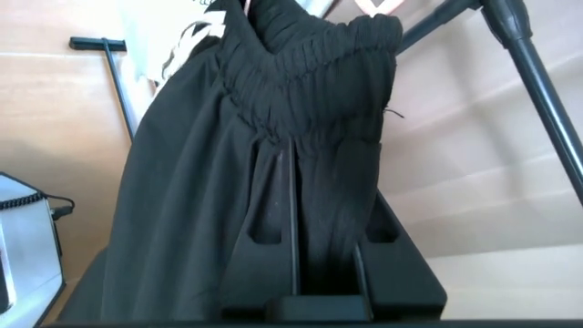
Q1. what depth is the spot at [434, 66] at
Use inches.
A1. 23.1 in.

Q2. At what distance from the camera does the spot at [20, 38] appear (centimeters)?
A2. 104.6 cm.

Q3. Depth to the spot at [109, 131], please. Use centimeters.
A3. 114.4 cm.

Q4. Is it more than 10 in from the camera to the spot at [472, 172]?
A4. Yes.

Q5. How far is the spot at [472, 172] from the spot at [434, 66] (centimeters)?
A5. 22.5 cm.

